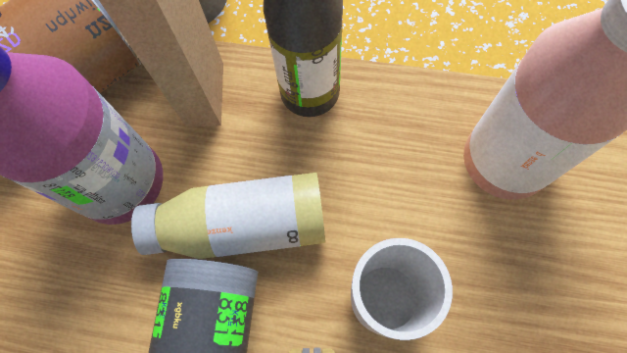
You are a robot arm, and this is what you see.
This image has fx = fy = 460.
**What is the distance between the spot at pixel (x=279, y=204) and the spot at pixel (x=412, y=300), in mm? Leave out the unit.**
101

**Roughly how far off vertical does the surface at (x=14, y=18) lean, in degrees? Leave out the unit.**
89

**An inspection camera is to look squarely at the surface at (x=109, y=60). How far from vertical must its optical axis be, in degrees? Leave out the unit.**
80

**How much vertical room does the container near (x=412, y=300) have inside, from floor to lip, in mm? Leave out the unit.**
65

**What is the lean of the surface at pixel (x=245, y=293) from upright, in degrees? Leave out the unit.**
26

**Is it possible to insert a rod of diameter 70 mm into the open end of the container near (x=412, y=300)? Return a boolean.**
false

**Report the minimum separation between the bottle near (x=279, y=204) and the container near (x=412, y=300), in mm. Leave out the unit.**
25

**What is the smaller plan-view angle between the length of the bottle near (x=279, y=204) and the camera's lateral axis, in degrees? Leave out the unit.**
7

